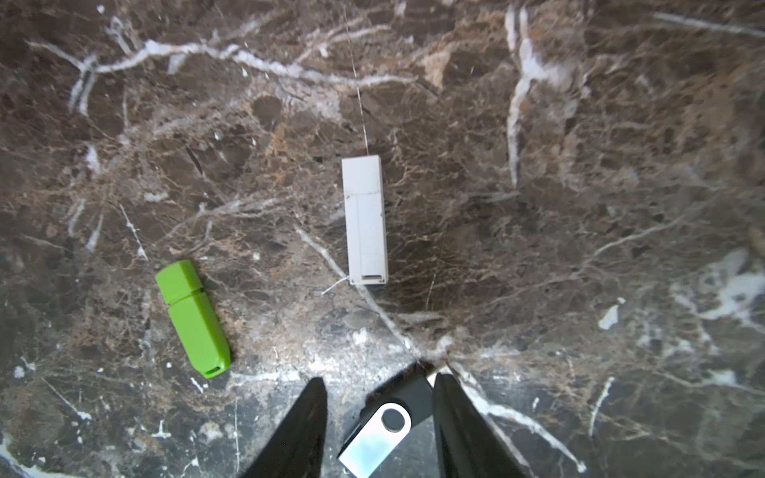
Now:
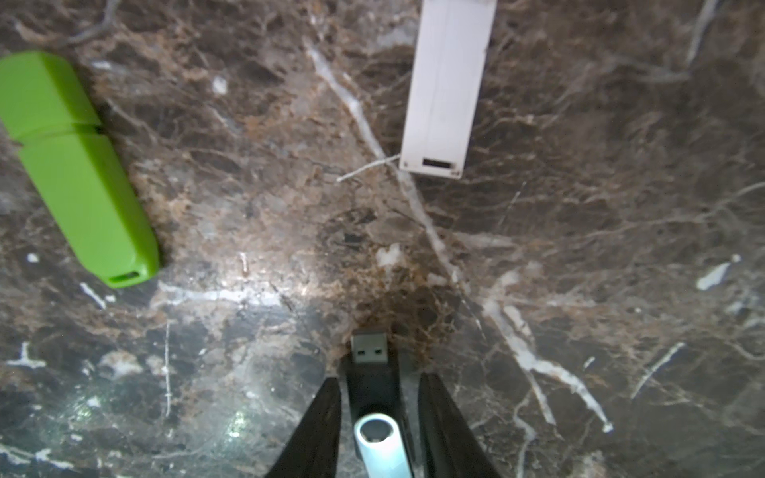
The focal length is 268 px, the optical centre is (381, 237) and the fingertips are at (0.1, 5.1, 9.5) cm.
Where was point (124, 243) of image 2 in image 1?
[212, 350]
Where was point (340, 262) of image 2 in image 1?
[331, 345]
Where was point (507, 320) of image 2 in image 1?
[454, 373]
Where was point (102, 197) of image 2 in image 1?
[202, 326]
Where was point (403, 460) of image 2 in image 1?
out of view
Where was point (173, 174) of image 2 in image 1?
[236, 306]
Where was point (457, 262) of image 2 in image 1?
[406, 334]
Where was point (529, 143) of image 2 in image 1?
[430, 251]
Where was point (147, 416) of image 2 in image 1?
[225, 471]
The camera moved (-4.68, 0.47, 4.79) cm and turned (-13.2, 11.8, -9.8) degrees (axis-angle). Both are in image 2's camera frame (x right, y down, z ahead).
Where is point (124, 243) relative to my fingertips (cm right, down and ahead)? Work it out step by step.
Same point in image 1: (212, 350)
Lens distortion: small, but non-square pixels can throw off triangulation
Depth ≈ 7.9 cm
Right of the camera = (x − centre x) × depth ÷ focal length = (124 − 381) × 7.9 ÷ 268 = -7.6 cm
Down from the camera = (y − centre y) × depth ÷ focal length = (243 − 237) × 7.9 ÷ 268 = 0.2 cm
Offset = (right, down, depth) − fingertips = (-7.6, 0.2, 7.9) − (0.1, 5.1, 9.5) = (-7.7, -4.9, -1.6) cm
Between the fingers? no
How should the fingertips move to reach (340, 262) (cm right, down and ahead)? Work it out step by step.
Same point in image 1: (331, 345)
Lens distortion: small
Corrected for the turn = (331, 345) rotated by (13.2, -11.8, 9.8) degrees = (263, 268)
Shift in x = 263 − 340 = -77 px
Pixels from centre = 263 − 381 = -118 px
Depth = (focal length × move right − pixels from centre × move ahead) ÷ shift = (268 × (-4.68) − (-118) × 4.79) ÷ (-77) = (-1254.24 − (-565.22)) ÷ (-77) = -689.02 ÷ (-77) = 8.9 cm
Right of the camera = (x − centre x) × depth ÷ focal length = (340 − 381) × 8.9 ÷ 268 = -1.4 cm
Down from the camera = (y − centre y) × depth ÷ focal length = (262 − 237) × 8.9 ÷ 268 = 0.8 cm
Offset = (right, down, depth) − fingertips = (-1.4, 0.8, 8.9) − (0.1, 5.1, 9.5) = (-1.5, -4.3, -0.6) cm
Between the fingers? no
